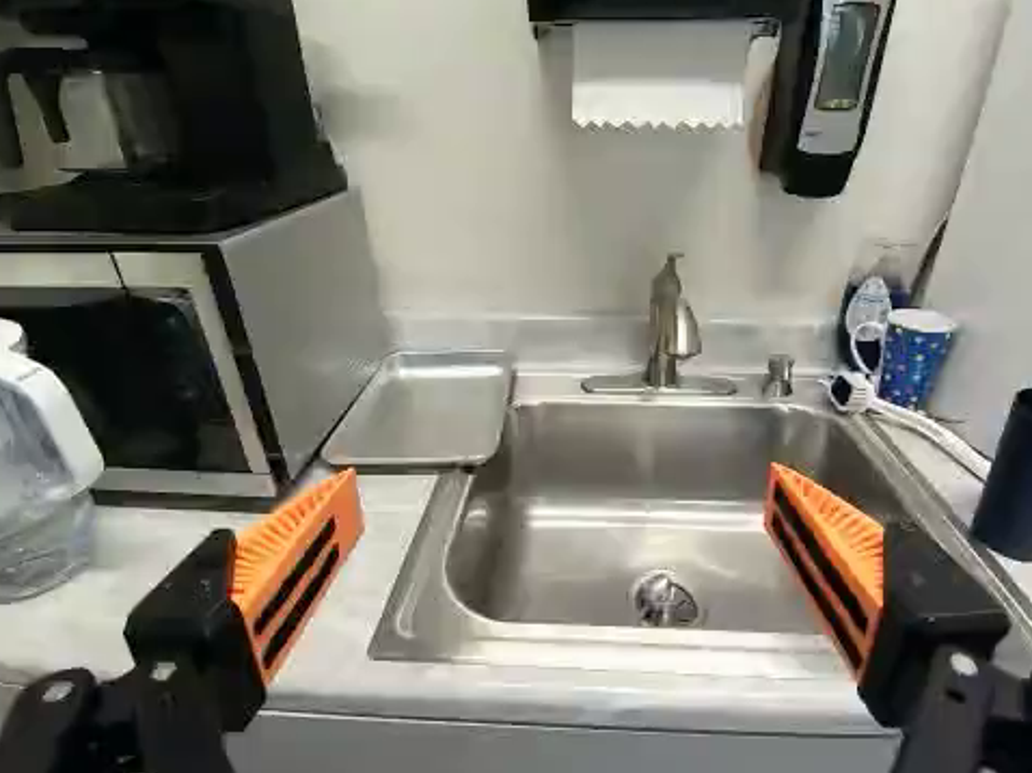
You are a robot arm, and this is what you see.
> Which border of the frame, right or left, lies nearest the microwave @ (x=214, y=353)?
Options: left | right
left
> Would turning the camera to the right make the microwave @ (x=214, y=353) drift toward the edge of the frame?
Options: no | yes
yes
